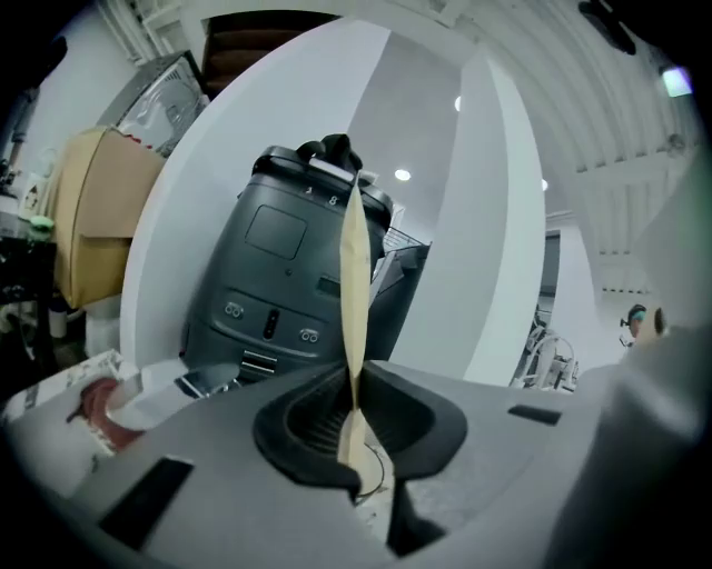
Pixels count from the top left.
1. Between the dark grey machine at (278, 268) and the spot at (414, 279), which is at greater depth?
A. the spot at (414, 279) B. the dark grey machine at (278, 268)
A
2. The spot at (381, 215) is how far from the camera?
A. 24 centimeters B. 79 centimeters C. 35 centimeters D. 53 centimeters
D
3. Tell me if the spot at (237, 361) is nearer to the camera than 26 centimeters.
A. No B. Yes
A
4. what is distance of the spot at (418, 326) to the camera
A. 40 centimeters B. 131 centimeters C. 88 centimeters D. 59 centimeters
A
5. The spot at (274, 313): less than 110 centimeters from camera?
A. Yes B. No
A
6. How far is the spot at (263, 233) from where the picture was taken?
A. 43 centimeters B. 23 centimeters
A
